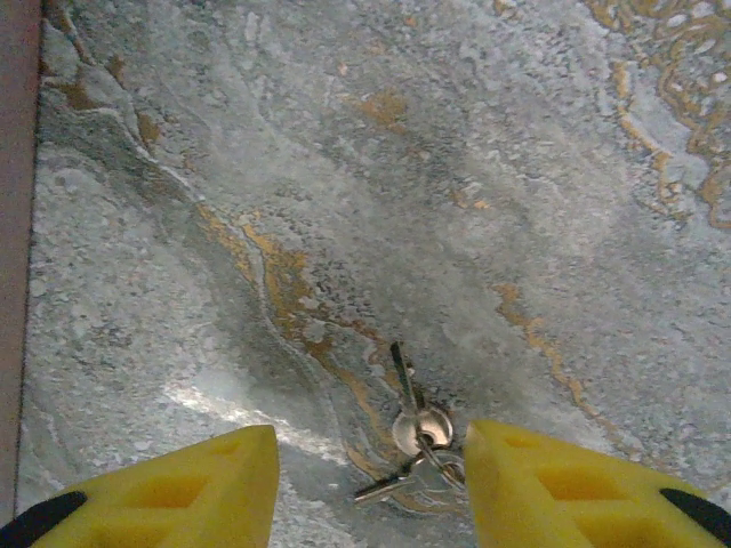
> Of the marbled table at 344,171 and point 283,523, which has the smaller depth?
the marbled table at 344,171
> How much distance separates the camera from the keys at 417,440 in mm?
108mm
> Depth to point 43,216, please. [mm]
97mm
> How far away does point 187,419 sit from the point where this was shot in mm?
110mm
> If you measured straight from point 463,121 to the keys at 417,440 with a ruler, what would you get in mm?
73mm
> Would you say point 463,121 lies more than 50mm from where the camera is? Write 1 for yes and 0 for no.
1
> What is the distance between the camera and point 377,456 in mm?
110mm
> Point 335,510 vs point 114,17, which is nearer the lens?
point 114,17
